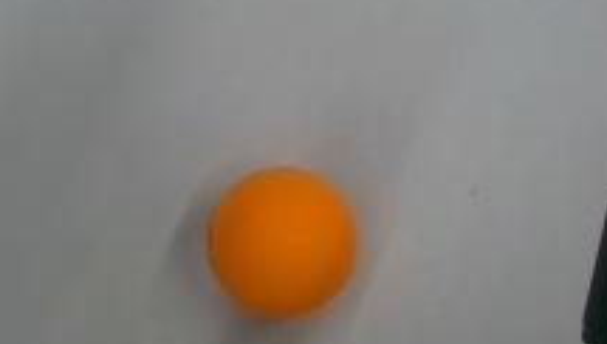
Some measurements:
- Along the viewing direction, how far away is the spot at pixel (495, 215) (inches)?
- Around 7.5 inches.
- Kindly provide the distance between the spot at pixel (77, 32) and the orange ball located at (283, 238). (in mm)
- Around 106 millimetres.
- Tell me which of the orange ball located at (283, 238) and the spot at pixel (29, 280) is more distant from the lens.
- The spot at pixel (29, 280).
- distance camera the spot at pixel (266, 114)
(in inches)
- Around 7.7 inches.
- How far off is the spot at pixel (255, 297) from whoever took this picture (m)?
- Around 0.155 metres.
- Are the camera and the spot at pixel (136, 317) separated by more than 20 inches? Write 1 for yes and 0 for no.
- 0
